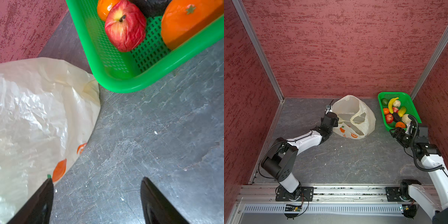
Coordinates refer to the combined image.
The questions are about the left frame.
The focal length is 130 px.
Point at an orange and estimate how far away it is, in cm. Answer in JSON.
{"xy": [190, 21], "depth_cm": 16.1}
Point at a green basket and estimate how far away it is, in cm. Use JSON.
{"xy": [130, 86], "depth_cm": 16.1}
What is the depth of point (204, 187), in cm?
18.2
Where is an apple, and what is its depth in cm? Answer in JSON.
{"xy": [125, 26], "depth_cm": 20.4}
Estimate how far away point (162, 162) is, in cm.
21.7
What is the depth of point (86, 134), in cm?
29.9
